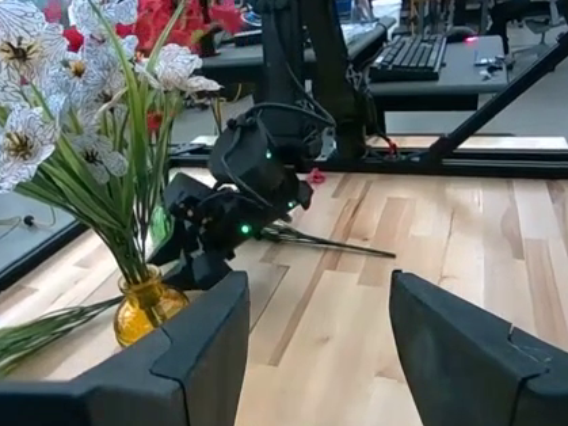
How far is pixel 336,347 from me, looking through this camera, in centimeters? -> about 41.8 centimeters
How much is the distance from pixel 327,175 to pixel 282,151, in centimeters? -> about 29.9 centimeters
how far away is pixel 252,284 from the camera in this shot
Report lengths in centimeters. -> about 52.5 centimeters
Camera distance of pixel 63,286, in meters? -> about 0.567 meters
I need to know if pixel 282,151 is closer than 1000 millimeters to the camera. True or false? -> true
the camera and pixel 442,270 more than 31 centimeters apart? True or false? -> true
